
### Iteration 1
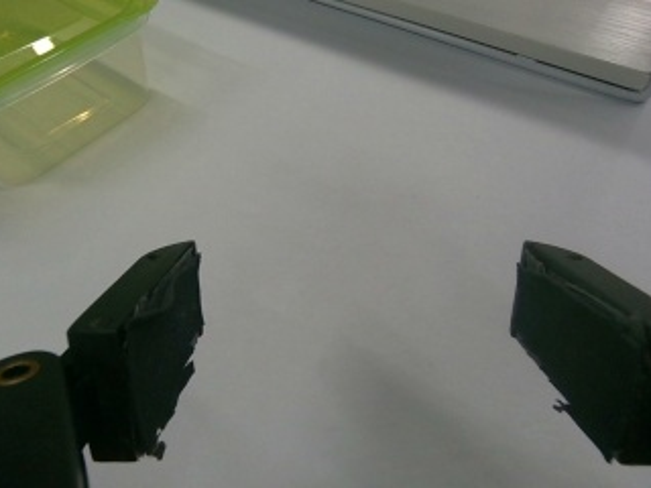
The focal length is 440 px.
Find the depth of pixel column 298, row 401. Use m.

That's 0.141 m.

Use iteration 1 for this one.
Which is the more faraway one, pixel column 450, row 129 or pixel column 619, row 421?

Pixel column 450, row 129 is deeper.

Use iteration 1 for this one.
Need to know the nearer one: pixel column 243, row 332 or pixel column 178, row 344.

Pixel column 178, row 344, by the look of it.


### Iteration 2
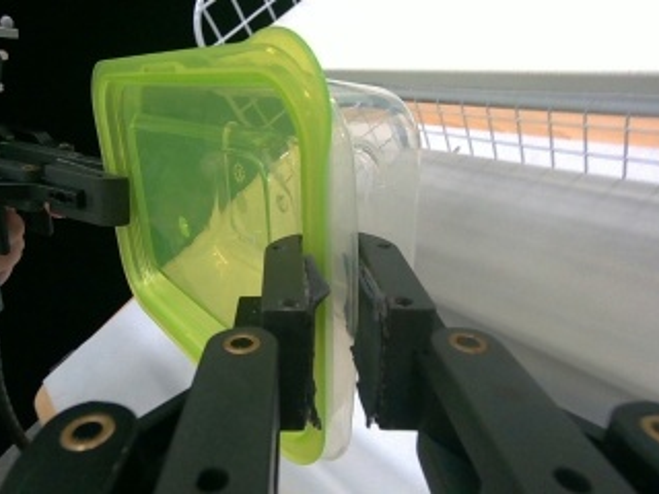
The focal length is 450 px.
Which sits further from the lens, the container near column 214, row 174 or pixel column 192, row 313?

That would be pixel column 192, row 313.

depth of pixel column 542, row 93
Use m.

0.388 m, roughly.

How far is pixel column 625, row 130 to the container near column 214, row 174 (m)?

I get 0.331 m.


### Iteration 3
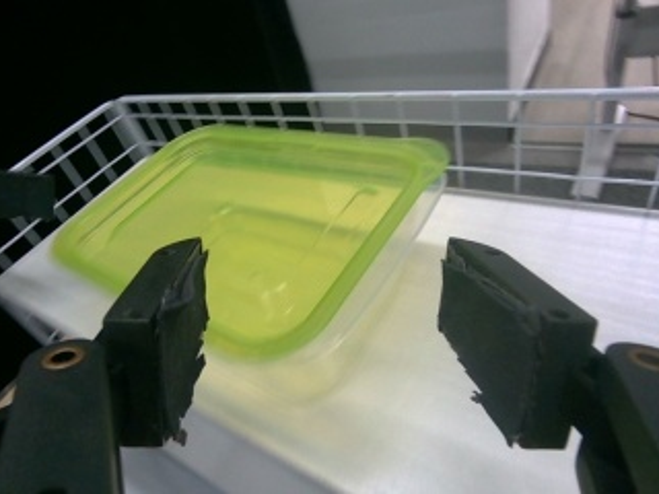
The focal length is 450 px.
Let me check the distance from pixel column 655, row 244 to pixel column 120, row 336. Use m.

0.219 m

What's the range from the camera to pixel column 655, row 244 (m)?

Maybe 0.203 m.

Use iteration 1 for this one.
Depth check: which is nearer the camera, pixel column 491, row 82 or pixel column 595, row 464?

Pixel column 595, row 464 is closer.

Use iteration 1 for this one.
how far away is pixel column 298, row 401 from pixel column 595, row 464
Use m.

approx 0.089 m

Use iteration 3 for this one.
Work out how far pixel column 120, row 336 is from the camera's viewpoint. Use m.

Close to 0.065 m.

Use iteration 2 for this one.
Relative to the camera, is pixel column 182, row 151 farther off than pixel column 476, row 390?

yep

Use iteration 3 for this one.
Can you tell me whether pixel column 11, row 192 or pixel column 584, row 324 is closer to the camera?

Pixel column 584, row 324 is in front.

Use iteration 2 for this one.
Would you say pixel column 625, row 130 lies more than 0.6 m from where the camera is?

nope

